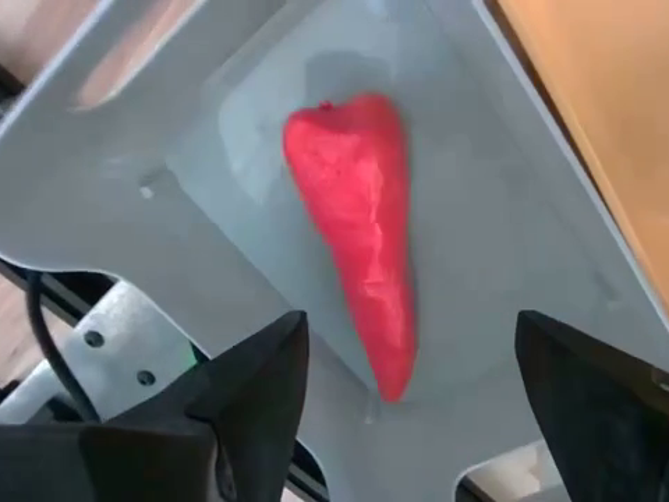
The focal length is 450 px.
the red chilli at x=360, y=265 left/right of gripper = left
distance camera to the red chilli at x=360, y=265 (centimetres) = 18
